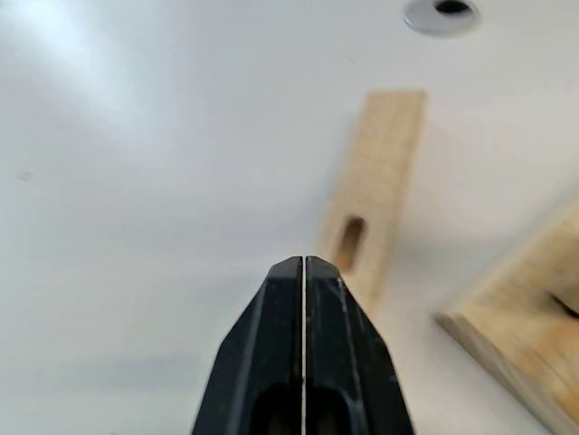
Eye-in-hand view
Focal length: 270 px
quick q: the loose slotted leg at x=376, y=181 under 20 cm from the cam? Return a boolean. True
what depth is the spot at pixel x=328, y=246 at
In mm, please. Around 131 mm.
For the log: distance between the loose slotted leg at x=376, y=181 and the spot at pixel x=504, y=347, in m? Around 0.089 m.
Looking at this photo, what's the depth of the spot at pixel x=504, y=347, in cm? Around 10.0 cm.
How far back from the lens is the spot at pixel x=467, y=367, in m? Around 0.119 m.
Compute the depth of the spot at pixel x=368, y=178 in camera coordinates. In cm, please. Around 14.6 cm.
